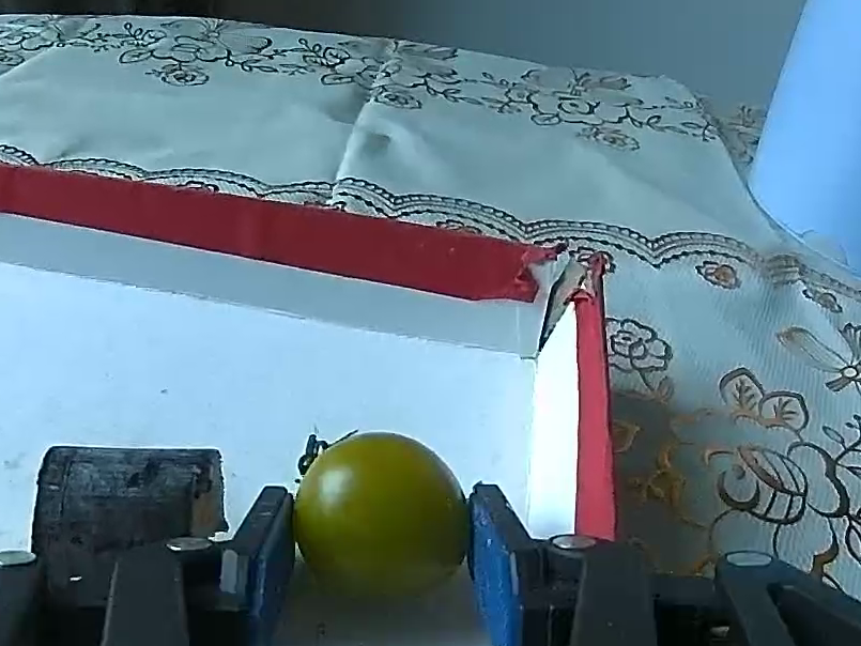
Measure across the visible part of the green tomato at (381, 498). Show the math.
Real span ≈ 2.9 cm
Opposite edges: (381, 432), (381, 596)
Span in the image = 596 - 432 = 164 px
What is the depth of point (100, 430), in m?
0.20
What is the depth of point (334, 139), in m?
0.37
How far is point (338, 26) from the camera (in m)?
1.16
